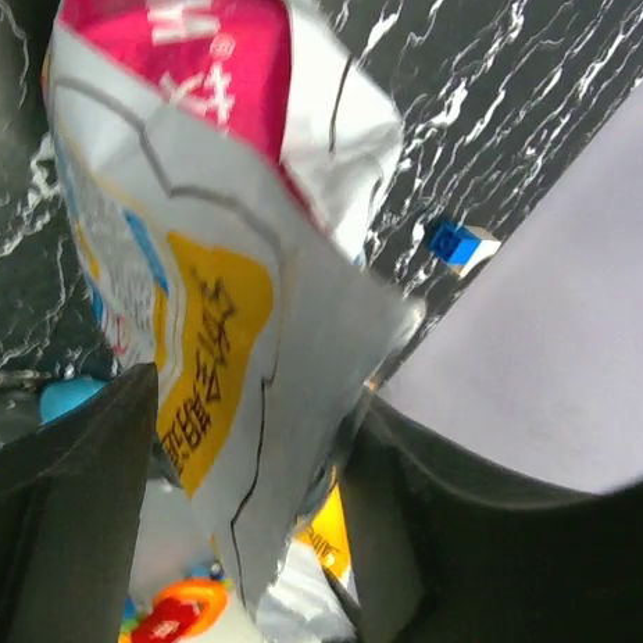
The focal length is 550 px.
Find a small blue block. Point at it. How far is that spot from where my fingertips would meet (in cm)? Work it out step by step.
Where the fingertips would meet: at (241, 380), depth: about 14.9 cm
Small blue block: at (454, 243), depth: about 58.6 cm
Ahead = object depth - fingertip depth = 58.6 - 14.9 = 43.7 cm
Right of the fingertips: about 22.5 cm
Down from the fingertips: about -9.4 cm
Distance = sqrt(ahead^2 + right^2 + down^2) = sqrt(43.7^2 + 22.5^2 + (-9.4)^2) = 50.0 cm
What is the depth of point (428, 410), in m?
0.77
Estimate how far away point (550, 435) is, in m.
0.65
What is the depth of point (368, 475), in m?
0.08
